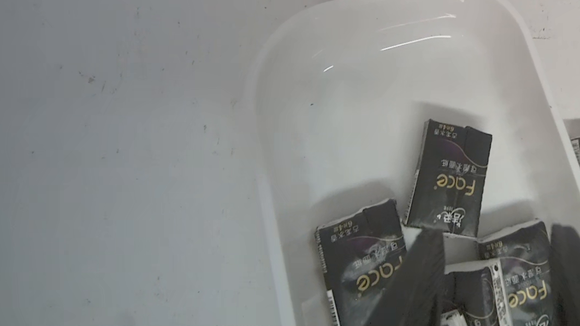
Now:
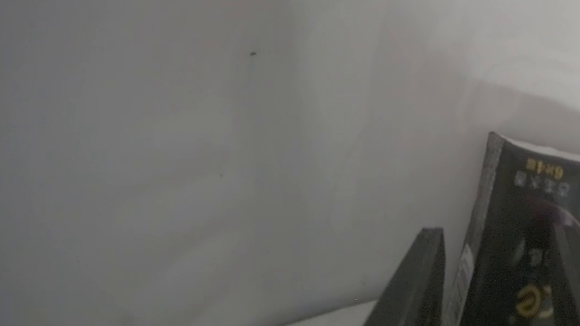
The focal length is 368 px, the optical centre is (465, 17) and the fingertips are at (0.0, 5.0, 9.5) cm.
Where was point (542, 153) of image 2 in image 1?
[445, 123]
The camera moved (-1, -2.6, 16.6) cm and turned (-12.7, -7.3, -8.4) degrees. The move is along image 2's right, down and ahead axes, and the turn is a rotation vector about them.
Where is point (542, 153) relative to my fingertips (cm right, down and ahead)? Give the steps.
In image 1: (445, 123)
Lens distortion: small
Corrected for the turn = (445, 123) rotated by (12.7, 7.3, 8.4) degrees = (483, 38)
Shift in y = 38 - 153 = -115 px
Pixels from centre = 38 - 17 = 21 px
Depth = (focal length * move down - pixels from centre * move ahead) / shift = (368 * (-2.6) - 21 * 16.6) / (-115) = (-956.8 - 348.6) / (-115) = -1305.4 / (-115) = 11.4 cm
Right of the camera ~ 2.4 cm
Down from the camera ~ 3.9 cm
Offset = (right, down, depth) - fingertips = (2.4, 3.9, 11.4) - (0.0, 5.0, 9.5) = (2.4, -1.1, 1.9) cm
Would closing now pinch that exact spot? no
